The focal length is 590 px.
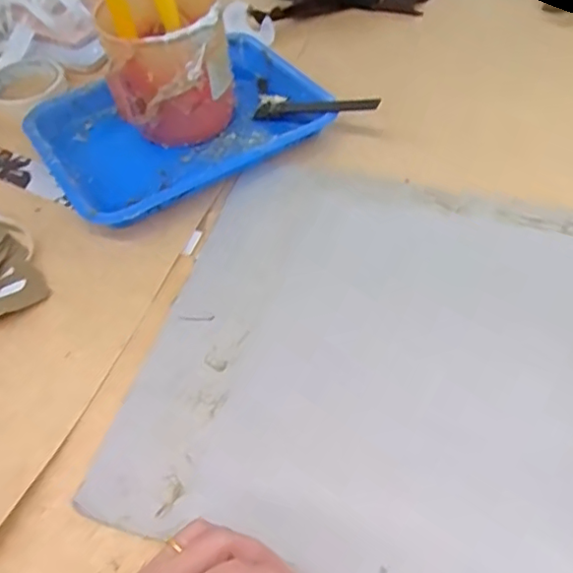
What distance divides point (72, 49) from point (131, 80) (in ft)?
0.769

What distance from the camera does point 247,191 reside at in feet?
1.851

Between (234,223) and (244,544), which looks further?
(234,223)

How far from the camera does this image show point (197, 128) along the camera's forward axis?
583mm

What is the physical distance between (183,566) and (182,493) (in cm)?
8.1

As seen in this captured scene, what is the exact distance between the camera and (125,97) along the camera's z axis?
21.53 inches

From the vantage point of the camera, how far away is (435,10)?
741 mm

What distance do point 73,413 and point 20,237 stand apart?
0.194 metres

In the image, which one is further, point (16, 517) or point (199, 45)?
point (199, 45)

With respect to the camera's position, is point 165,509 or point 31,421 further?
point 31,421

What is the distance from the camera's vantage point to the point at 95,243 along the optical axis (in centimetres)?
52.0

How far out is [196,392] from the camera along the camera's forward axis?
0.434 m

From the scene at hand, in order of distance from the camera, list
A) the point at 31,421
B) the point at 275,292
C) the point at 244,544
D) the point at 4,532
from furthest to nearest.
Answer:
the point at 275,292 > the point at 31,421 > the point at 4,532 > the point at 244,544

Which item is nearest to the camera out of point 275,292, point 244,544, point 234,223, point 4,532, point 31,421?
point 244,544

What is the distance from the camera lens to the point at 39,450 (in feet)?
1.337

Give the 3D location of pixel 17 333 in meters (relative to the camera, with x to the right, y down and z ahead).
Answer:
(-0.219, 0.038, 0.476)

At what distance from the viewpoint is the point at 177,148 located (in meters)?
0.597

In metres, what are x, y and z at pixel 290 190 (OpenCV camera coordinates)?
(0.004, -0.091, 0.554)

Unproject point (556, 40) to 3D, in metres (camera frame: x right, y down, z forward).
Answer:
(0.316, -0.288, 0.685)

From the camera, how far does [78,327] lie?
475mm

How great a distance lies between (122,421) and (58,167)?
0.898 feet

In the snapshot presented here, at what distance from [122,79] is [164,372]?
0.901 ft

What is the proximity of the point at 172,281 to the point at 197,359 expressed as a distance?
8.5 centimetres
